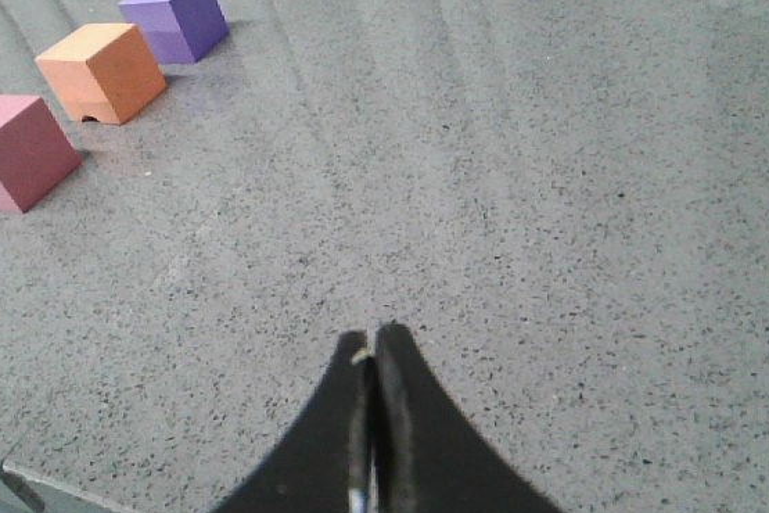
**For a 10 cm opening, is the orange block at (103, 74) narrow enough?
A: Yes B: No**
A

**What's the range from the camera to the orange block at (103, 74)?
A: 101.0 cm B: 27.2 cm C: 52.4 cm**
C

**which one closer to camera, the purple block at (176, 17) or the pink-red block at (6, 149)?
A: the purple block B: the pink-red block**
B

